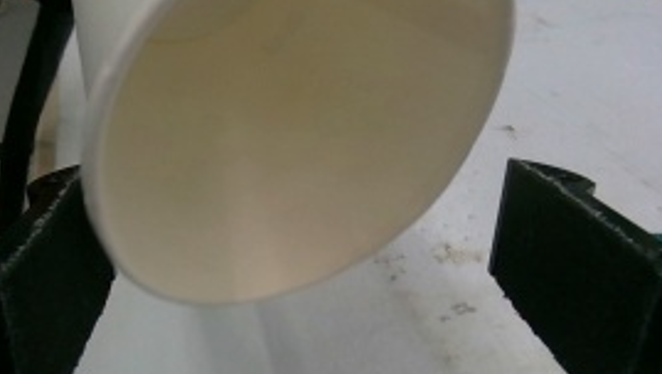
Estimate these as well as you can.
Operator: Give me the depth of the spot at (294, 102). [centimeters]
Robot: 12.9 centimeters
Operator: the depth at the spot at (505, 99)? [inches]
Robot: 14.1 inches
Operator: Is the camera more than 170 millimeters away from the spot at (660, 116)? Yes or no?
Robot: Yes
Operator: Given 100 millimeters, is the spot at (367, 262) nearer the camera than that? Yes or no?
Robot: No
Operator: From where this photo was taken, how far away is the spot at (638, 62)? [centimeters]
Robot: 40.6 centimeters
